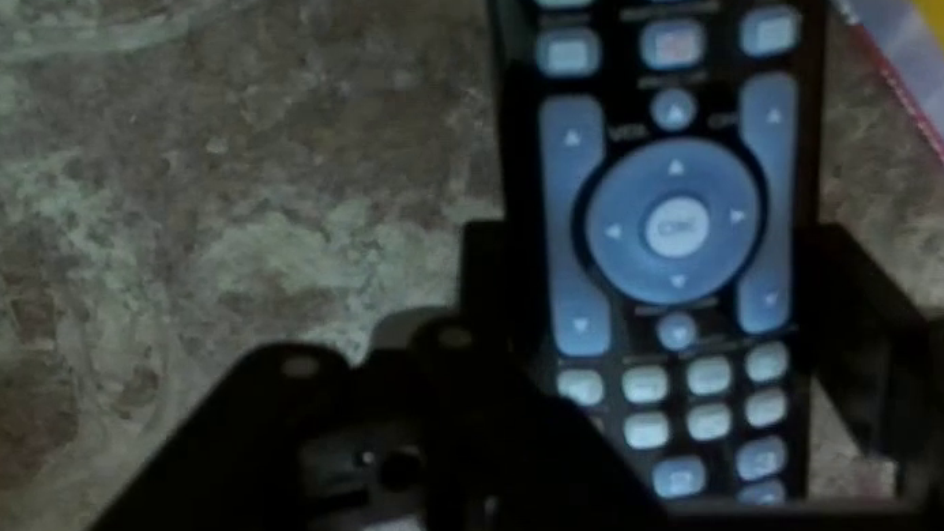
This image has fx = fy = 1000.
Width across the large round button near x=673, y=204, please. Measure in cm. Approximately 2.5cm.
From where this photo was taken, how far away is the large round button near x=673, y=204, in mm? Approximately 140mm.
